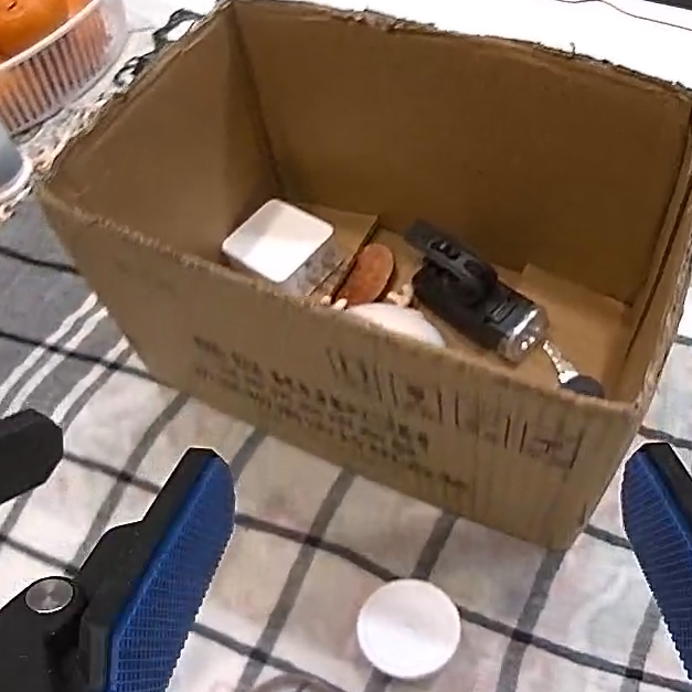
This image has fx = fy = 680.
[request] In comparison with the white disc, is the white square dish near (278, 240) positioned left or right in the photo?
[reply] left
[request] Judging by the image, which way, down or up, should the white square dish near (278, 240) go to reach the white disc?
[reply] down
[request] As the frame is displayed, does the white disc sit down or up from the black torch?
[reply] down
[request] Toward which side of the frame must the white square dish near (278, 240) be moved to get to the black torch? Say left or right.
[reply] right
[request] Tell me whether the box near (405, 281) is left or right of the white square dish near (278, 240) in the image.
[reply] right
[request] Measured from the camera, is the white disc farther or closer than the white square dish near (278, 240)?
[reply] closer
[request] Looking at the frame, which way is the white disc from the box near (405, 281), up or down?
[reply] down
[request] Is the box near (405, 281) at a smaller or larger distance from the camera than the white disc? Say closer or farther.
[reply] farther
